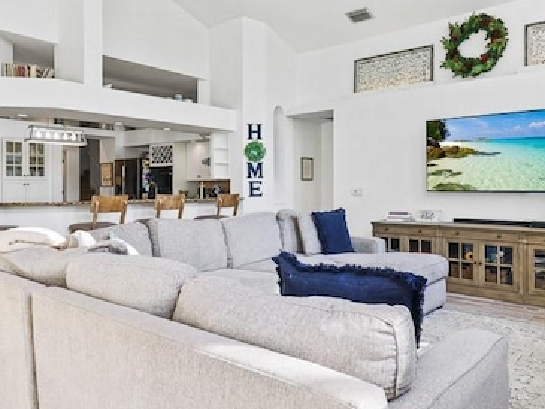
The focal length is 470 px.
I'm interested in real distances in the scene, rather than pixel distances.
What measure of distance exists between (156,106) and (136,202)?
50.0 inches

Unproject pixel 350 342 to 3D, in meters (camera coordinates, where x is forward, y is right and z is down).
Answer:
(1.06, 0.18, 0.31)

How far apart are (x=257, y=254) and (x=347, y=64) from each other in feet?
12.6

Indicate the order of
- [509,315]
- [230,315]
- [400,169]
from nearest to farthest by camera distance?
[230,315]
[509,315]
[400,169]

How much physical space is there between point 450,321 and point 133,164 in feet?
27.6

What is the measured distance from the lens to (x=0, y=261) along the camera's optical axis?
2344 millimetres

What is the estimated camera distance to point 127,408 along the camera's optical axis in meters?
1.41

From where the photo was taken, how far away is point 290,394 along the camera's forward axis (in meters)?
0.95

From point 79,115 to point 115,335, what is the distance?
16.2ft

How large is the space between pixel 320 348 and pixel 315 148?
7.09 meters

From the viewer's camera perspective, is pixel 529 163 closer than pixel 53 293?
No

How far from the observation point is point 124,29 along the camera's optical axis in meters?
6.58

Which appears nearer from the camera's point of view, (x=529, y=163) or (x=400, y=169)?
(x=529, y=163)

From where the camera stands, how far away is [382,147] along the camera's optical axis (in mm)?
6128

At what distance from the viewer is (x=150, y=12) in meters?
6.85

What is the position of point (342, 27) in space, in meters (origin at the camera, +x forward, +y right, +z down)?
(6.45, 0.99, -2.48)

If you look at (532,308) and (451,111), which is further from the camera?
(451,111)

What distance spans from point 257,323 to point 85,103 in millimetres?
4951

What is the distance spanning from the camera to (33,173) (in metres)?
8.71

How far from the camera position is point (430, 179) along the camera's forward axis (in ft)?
18.3

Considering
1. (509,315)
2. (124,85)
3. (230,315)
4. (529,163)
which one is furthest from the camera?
(124,85)

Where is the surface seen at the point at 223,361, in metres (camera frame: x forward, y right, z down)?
(1.10, -0.11, 0.36)

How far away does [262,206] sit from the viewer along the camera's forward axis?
7.13 meters
